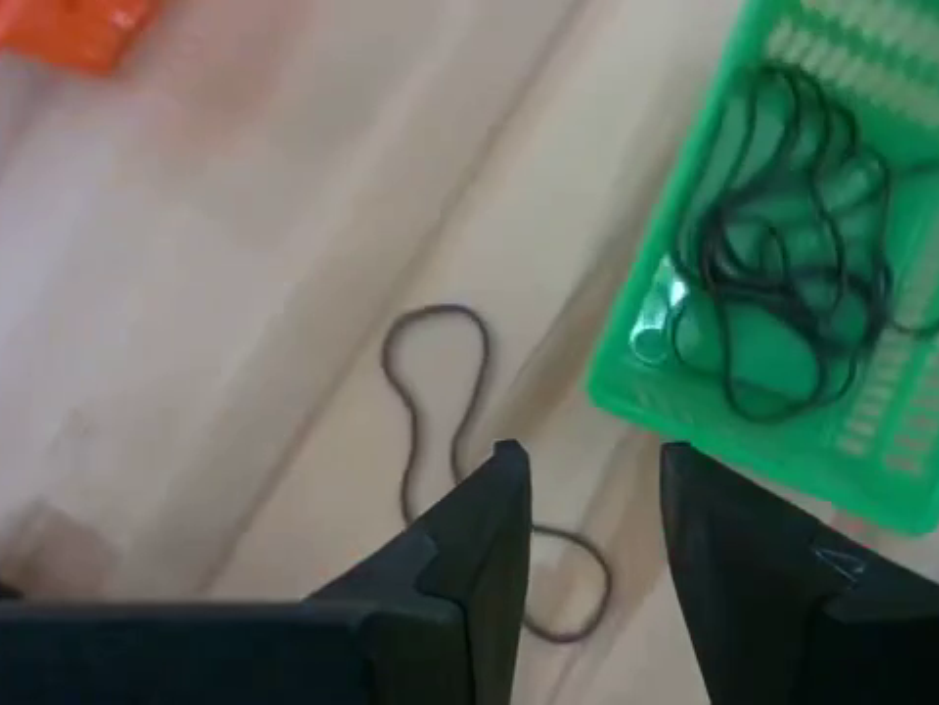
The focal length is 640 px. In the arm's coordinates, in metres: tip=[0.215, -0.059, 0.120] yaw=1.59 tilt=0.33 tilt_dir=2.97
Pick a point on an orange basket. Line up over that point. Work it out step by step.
Orange basket: at (75, 32)
Spot straight below the gripper: (546, 399)
Error right in the image ≈ -0.152 m
Error up in the image ≈ 0.123 m
Image right, in the arm's axes = (cos(yaw), sin(yaw)) = (cos(1.59), sin(1.59)) = (-0.019, 1.000)
Image up, in the arm's axes = (-sin(yaw), cos(yaw)) = (-1.000, -0.019)
Move = error right * image right + error up * image up = -0.152 * (-0.019, 1.000) + 0.123 * (-1.000, -0.019) = (-0.120, -0.154) m
Target = tip + move = (0.215, -0.059) + (-0.120, -0.154) = (0.095, -0.213) m
Length of the move = sqrt((-0.120)^2 + (-0.154)^2) = 0.195 m
Lined up to begin with (within 0.02 m)? 0.195 >= 0.02, so no
